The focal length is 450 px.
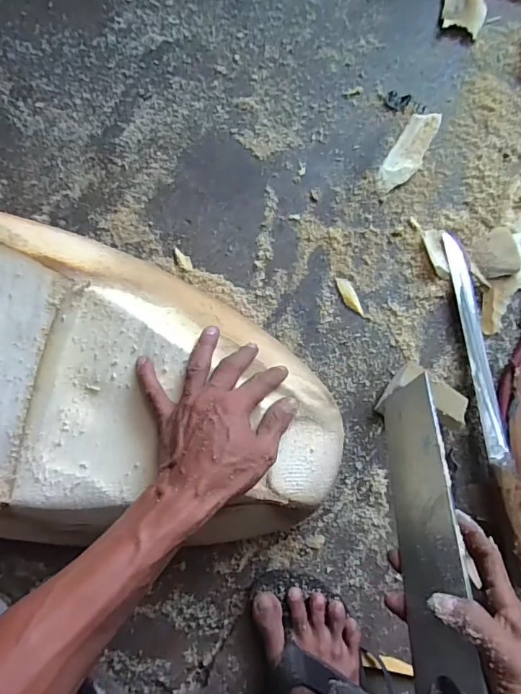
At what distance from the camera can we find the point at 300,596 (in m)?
0.506

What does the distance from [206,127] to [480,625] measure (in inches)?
24.36

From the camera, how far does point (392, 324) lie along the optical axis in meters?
0.572

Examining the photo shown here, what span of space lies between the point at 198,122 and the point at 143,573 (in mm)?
546

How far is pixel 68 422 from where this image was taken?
1.409 ft

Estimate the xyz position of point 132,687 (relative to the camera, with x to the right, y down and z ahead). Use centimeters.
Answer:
(-15.0, 39.9, 51.4)

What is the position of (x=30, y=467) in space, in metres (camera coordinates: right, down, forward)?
(-0.214, 0.113, 0.425)

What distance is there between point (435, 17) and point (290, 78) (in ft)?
0.728

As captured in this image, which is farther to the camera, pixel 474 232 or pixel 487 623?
pixel 474 232

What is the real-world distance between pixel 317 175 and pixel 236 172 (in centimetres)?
10.6

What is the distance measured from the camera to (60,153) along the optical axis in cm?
60.5

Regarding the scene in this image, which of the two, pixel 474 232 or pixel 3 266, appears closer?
pixel 3 266

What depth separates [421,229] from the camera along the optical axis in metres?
0.592

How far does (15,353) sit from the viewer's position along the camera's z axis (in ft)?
1.443

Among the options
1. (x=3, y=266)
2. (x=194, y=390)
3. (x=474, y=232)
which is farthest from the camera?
(x=474, y=232)

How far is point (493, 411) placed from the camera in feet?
1.768

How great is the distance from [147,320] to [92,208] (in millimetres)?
243

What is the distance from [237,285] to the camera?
0.581 m

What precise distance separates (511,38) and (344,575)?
746 millimetres

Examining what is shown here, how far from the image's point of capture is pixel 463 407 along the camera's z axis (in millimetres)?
528

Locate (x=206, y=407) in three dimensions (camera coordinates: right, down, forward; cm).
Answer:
(-4.4, 5.1, 37.5)

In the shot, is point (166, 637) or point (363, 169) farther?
point (363, 169)

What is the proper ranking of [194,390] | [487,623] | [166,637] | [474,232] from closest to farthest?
[487,623], [194,390], [166,637], [474,232]
